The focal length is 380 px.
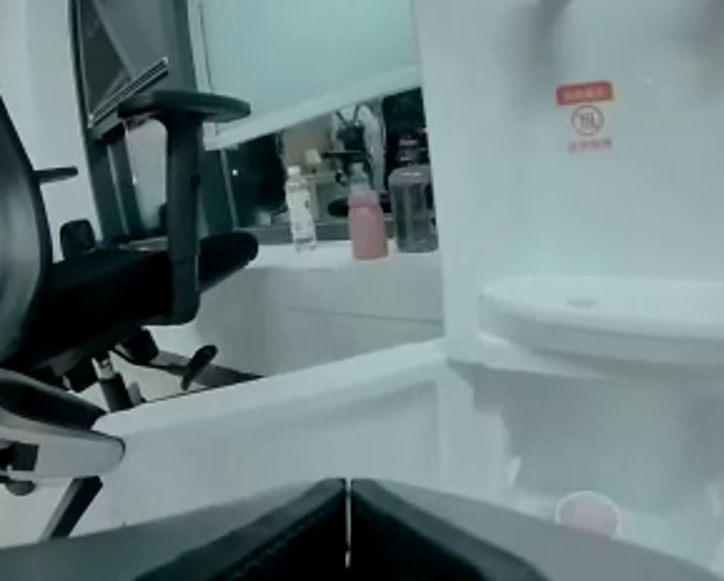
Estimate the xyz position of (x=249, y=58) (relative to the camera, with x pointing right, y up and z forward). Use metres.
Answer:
(-0.337, 0.699, 1.015)

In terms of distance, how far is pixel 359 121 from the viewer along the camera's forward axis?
1.01m

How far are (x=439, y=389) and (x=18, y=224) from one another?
1.557ft

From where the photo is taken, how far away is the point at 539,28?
0.19m

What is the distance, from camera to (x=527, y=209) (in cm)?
23.3

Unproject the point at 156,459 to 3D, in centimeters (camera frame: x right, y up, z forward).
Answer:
(-14.5, -12.1, 23.9)

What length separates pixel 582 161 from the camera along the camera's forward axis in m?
0.21

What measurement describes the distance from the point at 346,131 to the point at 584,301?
96.5cm

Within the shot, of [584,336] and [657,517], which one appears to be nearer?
[584,336]

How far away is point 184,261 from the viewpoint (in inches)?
19.67

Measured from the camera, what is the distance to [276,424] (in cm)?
26.6

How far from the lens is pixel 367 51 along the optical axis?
84.4cm

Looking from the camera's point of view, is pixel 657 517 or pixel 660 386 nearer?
pixel 660 386

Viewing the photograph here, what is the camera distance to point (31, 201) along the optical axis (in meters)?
0.34

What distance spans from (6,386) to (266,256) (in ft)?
2.24

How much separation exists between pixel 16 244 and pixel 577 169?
20.95 inches

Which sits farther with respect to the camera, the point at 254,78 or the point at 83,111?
the point at 83,111
